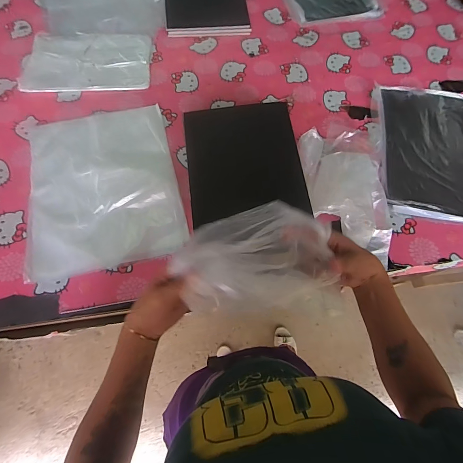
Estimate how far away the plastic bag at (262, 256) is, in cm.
40.1
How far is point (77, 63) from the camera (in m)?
0.82
